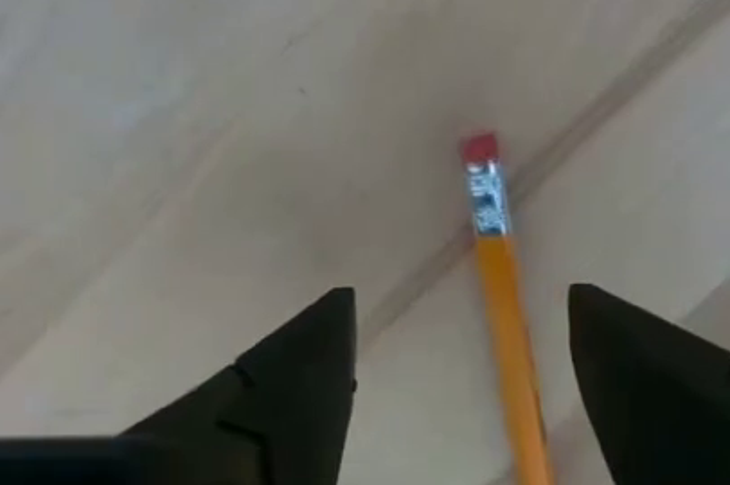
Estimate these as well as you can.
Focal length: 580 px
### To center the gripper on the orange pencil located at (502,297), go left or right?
Right.

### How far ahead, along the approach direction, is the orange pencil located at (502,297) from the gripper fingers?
0.4 inches.

